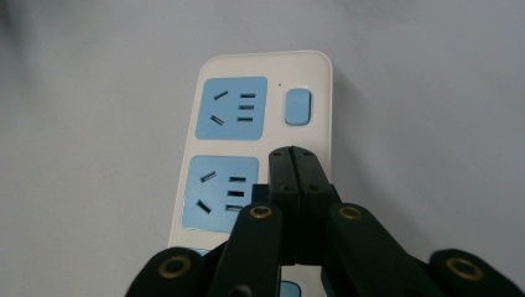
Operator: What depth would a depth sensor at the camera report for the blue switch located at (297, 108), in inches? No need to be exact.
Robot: 5 in
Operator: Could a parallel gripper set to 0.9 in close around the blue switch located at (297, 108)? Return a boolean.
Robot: True
